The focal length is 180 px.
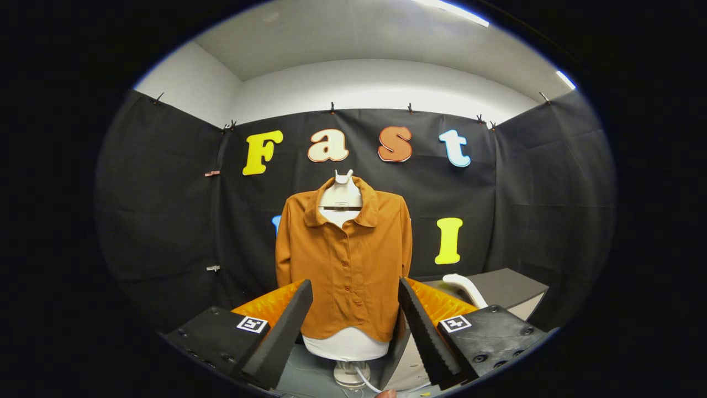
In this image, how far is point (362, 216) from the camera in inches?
20.52

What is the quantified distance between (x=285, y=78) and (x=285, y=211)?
4.560ft

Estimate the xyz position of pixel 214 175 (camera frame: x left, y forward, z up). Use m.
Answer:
(0.929, 0.881, 0.229)

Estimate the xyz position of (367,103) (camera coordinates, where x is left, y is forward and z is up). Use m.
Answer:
(-0.061, 1.009, 0.774)

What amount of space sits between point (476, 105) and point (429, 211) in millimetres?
1123

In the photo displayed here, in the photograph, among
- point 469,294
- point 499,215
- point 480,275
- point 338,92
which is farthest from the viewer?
point 338,92

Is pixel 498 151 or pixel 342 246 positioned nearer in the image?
pixel 342 246

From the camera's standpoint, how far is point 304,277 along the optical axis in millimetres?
524

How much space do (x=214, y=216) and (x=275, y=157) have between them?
586mm

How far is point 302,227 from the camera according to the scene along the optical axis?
548 mm

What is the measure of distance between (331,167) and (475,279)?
92.5cm

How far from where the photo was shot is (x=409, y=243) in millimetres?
531

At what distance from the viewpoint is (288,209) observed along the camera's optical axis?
0.56m

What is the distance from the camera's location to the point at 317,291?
1.719 feet

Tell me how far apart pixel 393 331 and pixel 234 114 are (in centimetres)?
183.5

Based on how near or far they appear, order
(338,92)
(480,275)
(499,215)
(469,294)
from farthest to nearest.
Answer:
(338,92)
(499,215)
(480,275)
(469,294)

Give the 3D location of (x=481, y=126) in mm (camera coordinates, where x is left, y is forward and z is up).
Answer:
(-884, 943, 656)

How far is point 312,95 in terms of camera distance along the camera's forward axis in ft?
3.36

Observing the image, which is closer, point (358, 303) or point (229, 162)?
point (358, 303)

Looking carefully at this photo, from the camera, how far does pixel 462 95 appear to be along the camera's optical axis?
1.01 metres

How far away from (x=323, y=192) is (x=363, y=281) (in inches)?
13.45

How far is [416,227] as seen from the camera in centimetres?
93.6

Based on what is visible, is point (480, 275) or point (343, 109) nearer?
point (480, 275)
